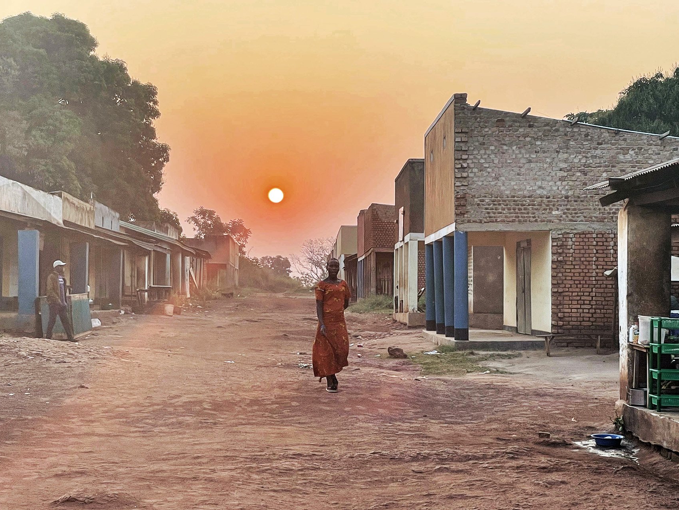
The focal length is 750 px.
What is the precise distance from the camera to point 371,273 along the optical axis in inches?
1487

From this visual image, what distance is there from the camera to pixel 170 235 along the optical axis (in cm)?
4524

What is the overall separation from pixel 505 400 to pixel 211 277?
180ft

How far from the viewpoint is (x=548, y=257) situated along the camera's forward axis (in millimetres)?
16264

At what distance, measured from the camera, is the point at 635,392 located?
7.29 m

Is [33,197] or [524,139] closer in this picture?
[524,139]

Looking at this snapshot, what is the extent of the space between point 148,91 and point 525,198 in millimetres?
32404

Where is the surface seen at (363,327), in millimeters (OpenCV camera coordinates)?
(800, 2408, 24681)

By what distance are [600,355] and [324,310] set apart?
23.8 feet

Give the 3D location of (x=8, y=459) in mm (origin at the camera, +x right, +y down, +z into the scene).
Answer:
(-2602, 1607, 5850)

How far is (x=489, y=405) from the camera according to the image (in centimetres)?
932

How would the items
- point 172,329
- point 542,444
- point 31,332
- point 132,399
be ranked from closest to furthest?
point 542,444 < point 132,399 < point 31,332 < point 172,329

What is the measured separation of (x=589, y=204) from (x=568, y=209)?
1.43 ft

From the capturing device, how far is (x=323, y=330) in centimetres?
958

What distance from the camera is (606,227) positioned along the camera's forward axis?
15955 mm

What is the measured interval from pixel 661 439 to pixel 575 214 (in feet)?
33.1

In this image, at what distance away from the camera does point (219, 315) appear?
28.3 meters

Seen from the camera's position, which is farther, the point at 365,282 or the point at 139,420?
the point at 365,282

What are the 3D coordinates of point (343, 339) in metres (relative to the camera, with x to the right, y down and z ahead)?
(0.05, 1.09, 9.68)

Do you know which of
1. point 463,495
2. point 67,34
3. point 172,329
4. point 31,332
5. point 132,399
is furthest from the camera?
point 67,34

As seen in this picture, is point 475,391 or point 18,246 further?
point 18,246

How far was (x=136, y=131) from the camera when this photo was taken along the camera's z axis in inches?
1664

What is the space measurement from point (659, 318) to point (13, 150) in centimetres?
2933
